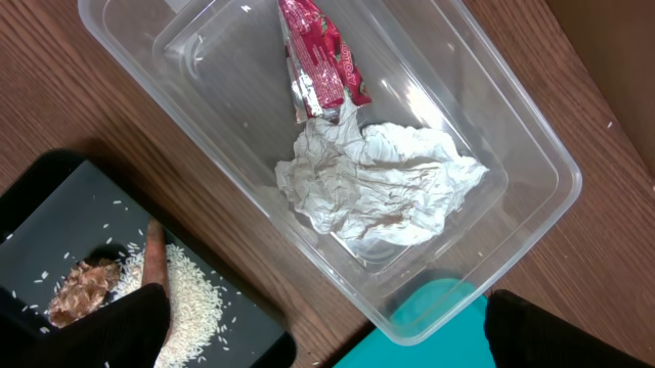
Q1. tcp to the red wrapper at (x=323, y=71) along the approach axis, how far
[m] Answer in a sentence.
A1. Depth-wise, along the approach, the red wrapper at (x=323, y=71) lies in front of the fingers by 0.213 m.

Q2. Teleop question: on the wrist feed, do I drive up or down to aim at the red wrapper at (x=323, y=71)? Answer in a sentence.
A2. To face the red wrapper at (x=323, y=71) head-on, the arm should shift in its camera frame up.

Q3. Give the horizontal offset in the image from the fingertips to the red wrapper at (x=323, y=71). [m] Answer in a sentence.
A3. To be in line with the red wrapper at (x=323, y=71), the fingertips should slide 0.004 m to the left.

